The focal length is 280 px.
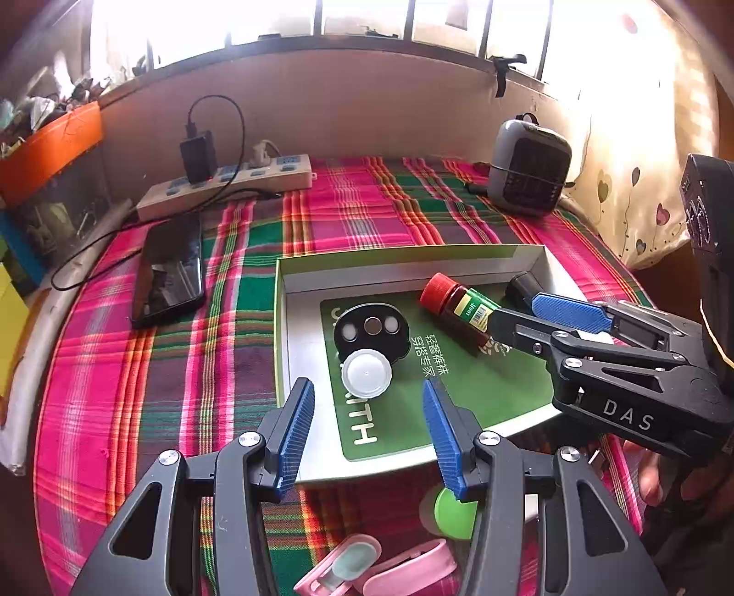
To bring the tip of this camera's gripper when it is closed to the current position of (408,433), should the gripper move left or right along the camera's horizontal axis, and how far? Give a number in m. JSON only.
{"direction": "right", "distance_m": 0.024}

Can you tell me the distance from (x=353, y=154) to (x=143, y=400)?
451 millimetres

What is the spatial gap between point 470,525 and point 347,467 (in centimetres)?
7.1

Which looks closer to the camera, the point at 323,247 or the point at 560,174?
the point at 323,247

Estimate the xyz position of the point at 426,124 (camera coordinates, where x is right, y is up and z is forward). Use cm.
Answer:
(10.4, 32.2, 40.1)

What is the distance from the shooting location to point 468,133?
16.44 inches

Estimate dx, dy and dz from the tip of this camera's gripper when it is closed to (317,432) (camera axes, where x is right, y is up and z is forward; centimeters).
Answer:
(-2.7, -3.2, 1.6)

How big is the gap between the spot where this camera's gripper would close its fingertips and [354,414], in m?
0.035

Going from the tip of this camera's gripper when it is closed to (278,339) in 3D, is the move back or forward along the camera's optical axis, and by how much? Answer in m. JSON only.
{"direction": "forward", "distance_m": 0.022}

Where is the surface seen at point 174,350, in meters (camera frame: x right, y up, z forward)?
(-0.142, -0.029, 0.174)

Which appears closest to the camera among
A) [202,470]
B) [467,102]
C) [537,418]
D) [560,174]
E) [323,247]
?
[202,470]

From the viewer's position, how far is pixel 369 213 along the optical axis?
0.303 m

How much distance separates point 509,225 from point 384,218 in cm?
16.5

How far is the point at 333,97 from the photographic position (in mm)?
345

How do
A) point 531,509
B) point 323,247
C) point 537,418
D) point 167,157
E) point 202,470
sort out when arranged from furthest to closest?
point 167,157 > point 323,247 > point 537,418 > point 531,509 > point 202,470

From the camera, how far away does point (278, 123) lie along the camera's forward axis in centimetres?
35.6

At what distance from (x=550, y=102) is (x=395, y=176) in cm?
39.9

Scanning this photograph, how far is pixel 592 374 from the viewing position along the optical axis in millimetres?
70

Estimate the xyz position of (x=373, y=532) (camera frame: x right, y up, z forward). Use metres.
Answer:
(0.004, -0.115, 0.115)

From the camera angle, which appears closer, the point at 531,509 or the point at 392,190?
the point at 531,509

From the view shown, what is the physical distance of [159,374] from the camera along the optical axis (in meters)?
0.160

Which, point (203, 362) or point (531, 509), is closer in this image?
point (531, 509)

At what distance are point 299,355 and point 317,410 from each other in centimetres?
4.0

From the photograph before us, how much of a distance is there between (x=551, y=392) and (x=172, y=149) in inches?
22.83

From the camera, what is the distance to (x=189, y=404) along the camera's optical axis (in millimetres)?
151

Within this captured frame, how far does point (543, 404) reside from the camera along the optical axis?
0.535 ft

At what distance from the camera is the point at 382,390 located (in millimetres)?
148
